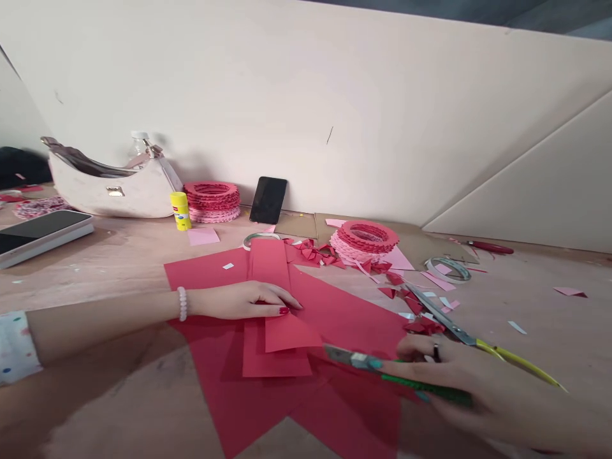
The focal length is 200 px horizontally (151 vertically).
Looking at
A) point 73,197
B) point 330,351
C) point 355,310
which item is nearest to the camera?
point 330,351

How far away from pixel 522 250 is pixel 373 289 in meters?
0.620

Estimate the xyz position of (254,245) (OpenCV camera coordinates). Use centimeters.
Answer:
(-11.1, 4.5, 41.5)

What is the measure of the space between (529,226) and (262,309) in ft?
3.042

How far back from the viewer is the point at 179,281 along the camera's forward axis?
11.97 inches

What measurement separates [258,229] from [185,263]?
19.6cm

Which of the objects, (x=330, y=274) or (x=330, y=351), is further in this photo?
(x=330, y=274)

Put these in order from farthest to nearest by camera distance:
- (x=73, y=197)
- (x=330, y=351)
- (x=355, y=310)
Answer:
(x=73, y=197), (x=355, y=310), (x=330, y=351)

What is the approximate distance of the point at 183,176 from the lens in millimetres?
516

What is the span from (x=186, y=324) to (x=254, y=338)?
0.095 metres

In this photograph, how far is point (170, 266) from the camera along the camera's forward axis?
12.80 inches

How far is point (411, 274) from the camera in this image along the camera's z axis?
0.454m

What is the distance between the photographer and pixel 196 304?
22.6cm

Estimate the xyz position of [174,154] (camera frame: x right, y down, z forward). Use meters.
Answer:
(-0.332, -0.252, 0.466)

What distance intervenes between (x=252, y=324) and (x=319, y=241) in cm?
28.8

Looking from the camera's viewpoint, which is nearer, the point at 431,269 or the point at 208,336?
the point at 208,336

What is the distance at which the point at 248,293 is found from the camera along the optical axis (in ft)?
0.826

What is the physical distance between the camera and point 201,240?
0.407 meters

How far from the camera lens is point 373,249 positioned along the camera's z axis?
0.418 m

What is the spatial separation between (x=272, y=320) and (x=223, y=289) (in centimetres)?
8.4

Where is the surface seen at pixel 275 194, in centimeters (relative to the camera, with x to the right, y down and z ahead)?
(-8.2, -12.4, 51.8)

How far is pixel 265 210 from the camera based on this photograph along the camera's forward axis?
1.701 ft

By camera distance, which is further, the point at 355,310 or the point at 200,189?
the point at 200,189
